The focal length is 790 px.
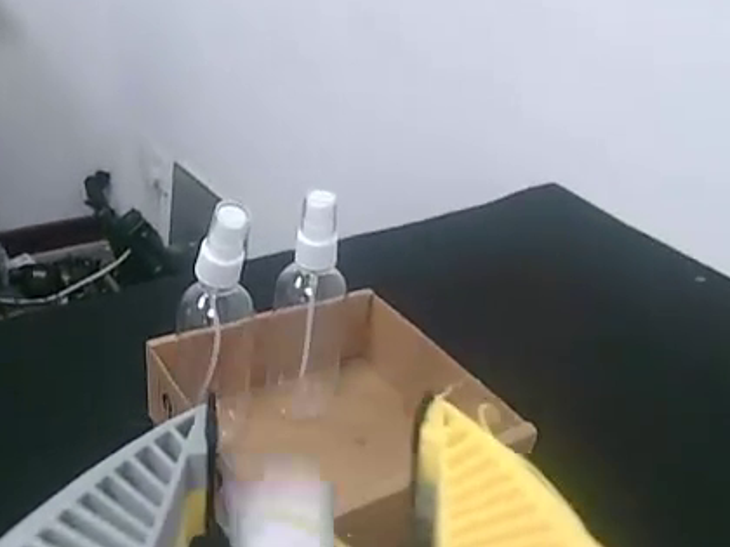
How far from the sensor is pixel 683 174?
0.743 metres

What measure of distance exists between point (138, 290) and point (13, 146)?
1269 mm

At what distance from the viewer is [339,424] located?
483 millimetres

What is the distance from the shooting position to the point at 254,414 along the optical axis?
1.570ft

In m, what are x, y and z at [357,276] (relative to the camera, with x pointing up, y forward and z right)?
(-0.003, 0.647, -0.006)

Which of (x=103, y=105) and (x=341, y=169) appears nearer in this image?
(x=341, y=169)

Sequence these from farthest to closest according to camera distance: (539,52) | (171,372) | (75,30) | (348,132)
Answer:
(75,30), (348,132), (539,52), (171,372)

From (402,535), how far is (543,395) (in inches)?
7.60

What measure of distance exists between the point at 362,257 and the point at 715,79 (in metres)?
0.334

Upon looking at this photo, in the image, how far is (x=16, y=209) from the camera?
1.725 m

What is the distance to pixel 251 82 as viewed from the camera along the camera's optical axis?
122.7 centimetres

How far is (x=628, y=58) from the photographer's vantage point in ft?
2.467

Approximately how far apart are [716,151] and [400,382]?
15.19 inches

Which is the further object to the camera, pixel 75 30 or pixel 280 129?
pixel 75 30

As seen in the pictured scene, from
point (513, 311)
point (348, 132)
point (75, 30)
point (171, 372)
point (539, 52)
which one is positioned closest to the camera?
point (171, 372)

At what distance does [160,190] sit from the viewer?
1.569 meters

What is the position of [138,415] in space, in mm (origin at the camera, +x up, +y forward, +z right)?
(-83, 455, -133)

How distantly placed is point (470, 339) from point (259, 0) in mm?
754

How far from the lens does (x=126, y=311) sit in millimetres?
544

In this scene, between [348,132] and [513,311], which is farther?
[348,132]

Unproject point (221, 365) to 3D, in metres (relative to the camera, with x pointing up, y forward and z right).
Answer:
(-0.054, 0.454, -0.083)

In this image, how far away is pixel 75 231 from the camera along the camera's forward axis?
1776mm

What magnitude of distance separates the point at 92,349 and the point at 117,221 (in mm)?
1270
